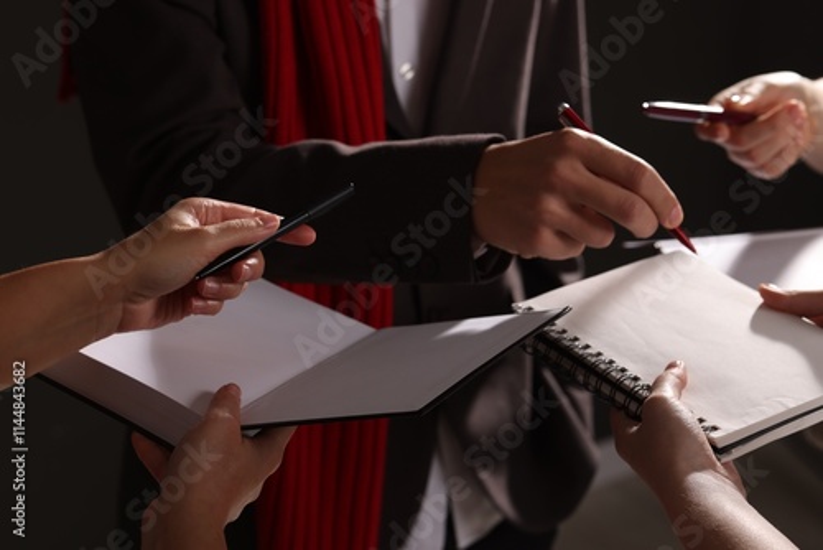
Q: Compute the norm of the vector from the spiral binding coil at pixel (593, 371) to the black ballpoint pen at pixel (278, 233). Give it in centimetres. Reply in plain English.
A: Measured in 3D, the distance from the spiral binding coil at pixel (593, 371) to the black ballpoint pen at pixel (278, 233) is 18.2 centimetres.
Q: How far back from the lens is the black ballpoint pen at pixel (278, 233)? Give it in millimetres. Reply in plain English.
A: Along the camera's viewing axis, the black ballpoint pen at pixel (278, 233) is 906 millimetres out.
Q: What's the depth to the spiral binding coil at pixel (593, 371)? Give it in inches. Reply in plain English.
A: The camera is separated from the spiral binding coil at pixel (593, 371) by 35.7 inches.
